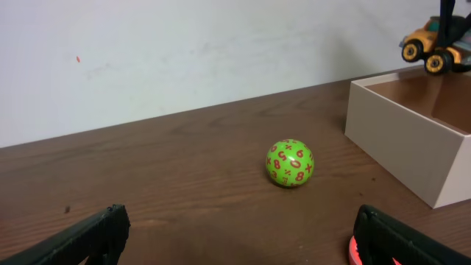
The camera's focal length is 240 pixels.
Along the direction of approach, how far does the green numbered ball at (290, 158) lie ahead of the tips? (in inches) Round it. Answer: 8
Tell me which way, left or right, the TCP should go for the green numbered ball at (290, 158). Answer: right
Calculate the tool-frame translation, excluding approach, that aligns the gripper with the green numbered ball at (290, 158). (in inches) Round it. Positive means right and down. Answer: (3, 4)
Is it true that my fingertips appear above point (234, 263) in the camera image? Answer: yes
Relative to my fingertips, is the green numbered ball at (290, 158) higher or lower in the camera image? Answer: higher
